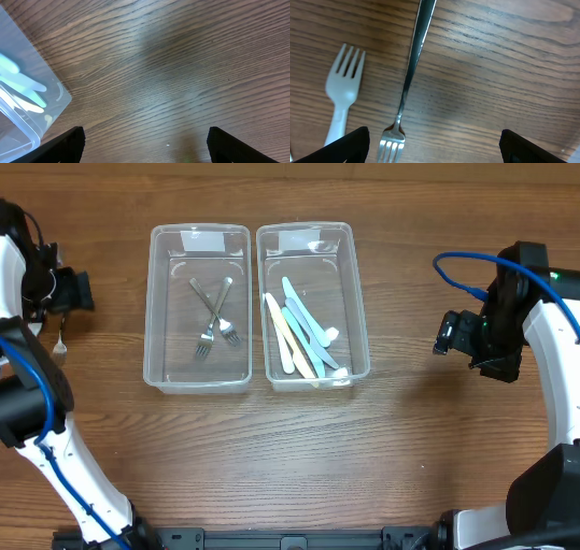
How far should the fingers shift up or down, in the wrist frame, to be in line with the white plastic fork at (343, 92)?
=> up 1.0 centimetres
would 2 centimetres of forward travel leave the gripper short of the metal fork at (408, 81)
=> yes
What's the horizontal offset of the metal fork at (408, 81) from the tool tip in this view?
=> left 2.3 centimetres
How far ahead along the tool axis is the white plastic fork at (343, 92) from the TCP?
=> 3.6 centimetres
